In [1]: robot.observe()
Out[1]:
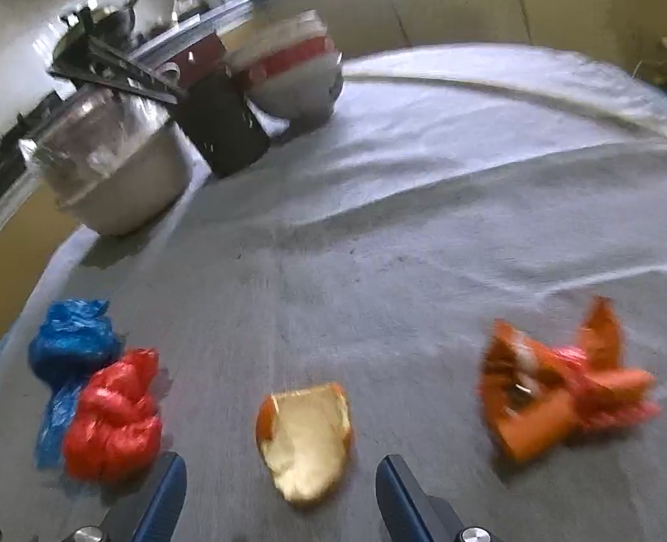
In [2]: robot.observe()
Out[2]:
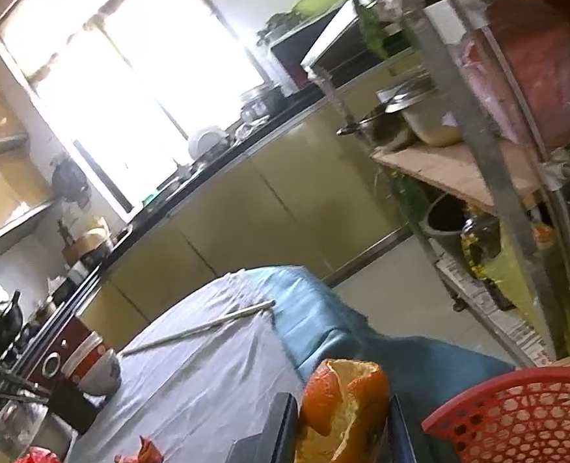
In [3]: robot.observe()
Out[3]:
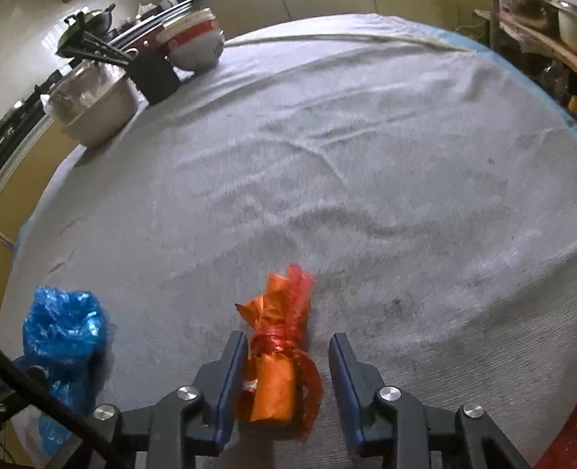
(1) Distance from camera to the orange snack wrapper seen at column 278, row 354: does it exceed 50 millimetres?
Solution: yes
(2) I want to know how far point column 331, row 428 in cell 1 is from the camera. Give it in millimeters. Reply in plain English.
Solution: Point column 331, row 428 in cell 1 lies at roughly 142 millimetres from the camera.
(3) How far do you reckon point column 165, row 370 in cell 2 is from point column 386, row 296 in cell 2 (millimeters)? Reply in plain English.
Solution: The distance from point column 165, row 370 in cell 2 to point column 386, row 296 in cell 2 is 1065 millimetres.
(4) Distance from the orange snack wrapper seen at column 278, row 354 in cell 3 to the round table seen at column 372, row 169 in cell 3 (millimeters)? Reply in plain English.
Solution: The actual distance between the round table seen at column 372, row 169 in cell 3 and the orange snack wrapper seen at column 278, row 354 in cell 3 is close to 139 millimetres.
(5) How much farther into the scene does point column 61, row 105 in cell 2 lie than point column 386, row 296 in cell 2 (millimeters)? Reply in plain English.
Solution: The depth offset of point column 61, row 105 in cell 2 relative to point column 386, row 296 in cell 2 is 589 millimetres.
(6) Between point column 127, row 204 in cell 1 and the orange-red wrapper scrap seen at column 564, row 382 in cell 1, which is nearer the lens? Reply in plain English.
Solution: In the comparison between the orange-red wrapper scrap seen at column 564, row 382 in cell 1 and point column 127, row 204 in cell 1, the closer to the camera is the orange-red wrapper scrap seen at column 564, row 382 in cell 1.
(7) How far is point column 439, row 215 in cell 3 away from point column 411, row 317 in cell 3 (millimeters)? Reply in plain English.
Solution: Point column 411, row 317 in cell 3 lies at a distance from point column 439, row 215 in cell 3 of about 65 millimetres.
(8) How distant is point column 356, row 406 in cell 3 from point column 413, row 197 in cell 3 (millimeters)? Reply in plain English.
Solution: A string stretched from point column 413, row 197 in cell 3 to point column 356, row 406 in cell 3 would measure 132 millimetres.
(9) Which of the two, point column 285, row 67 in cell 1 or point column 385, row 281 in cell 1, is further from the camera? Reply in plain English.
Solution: Checking point column 285, row 67 in cell 1 against point column 385, row 281 in cell 1, the farther from the camera turns out to be point column 285, row 67 in cell 1.
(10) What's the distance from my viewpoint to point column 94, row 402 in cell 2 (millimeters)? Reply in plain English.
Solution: Point column 94, row 402 in cell 2 appears at a camera distance of 739 millimetres.
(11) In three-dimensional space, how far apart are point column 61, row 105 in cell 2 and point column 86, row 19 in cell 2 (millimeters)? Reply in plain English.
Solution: In the real scene, point column 61, row 105 in cell 2 and point column 86, row 19 in cell 2 are separated by 545 millimetres, point to point.
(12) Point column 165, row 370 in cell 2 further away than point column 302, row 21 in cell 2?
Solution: no
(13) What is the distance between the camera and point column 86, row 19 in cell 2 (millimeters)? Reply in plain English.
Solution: The camera sees point column 86, row 19 in cell 2 at a depth of 1955 millimetres.
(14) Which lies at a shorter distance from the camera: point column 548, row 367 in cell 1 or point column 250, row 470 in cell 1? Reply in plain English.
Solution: Weighing point column 548, row 367 in cell 1 against point column 250, row 470 in cell 1 for camera distance, the nearer is point column 548, row 367 in cell 1.
